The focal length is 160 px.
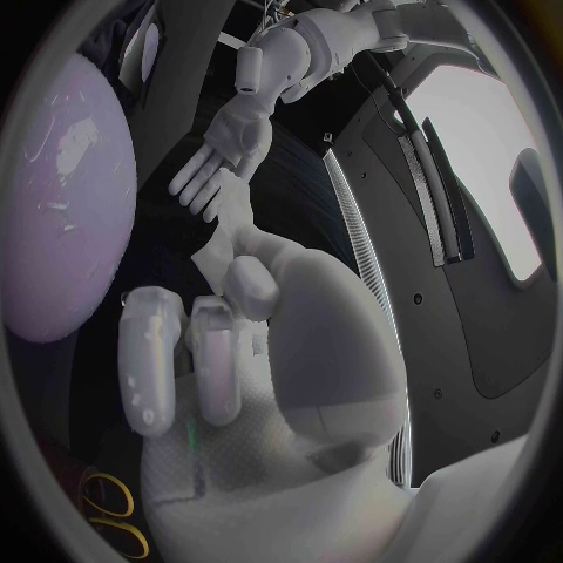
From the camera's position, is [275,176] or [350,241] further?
[350,241]

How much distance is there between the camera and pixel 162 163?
656 mm

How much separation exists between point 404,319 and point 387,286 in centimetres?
33.6

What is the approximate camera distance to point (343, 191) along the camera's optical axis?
83.23 inches

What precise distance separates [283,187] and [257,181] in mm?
294

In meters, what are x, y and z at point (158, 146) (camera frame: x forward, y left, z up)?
(0.278, 0.301, 0.277)

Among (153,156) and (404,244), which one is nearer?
(153,156)

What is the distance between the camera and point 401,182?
1.40 metres

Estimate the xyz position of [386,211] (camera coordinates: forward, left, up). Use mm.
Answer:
(1560, -1320, 672)

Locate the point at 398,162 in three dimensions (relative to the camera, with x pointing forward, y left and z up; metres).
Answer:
(1.430, -1.540, 1.210)

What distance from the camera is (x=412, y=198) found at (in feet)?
4.18

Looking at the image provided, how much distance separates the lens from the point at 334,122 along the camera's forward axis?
90.50 inches

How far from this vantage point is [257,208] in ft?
3.36

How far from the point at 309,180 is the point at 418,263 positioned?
4.675ft

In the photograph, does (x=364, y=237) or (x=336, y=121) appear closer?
(x=364, y=237)

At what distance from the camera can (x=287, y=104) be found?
200.2cm

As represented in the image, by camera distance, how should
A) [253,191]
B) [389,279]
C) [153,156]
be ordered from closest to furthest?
[153,156], [253,191], [389,279]

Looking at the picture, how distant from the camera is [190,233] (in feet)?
2.19

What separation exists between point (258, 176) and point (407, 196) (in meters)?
1.64

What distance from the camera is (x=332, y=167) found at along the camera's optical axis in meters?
2.41

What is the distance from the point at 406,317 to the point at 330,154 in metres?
2.65

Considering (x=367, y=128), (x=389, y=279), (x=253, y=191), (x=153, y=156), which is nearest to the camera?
(x=153, y=156)

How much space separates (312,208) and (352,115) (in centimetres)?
231.7
